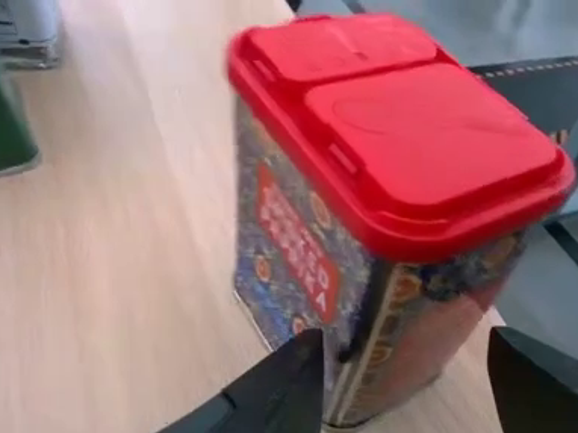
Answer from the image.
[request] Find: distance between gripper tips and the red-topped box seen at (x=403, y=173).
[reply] 48 millimetres
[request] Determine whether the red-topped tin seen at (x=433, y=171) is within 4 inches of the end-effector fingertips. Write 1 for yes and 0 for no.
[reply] 1
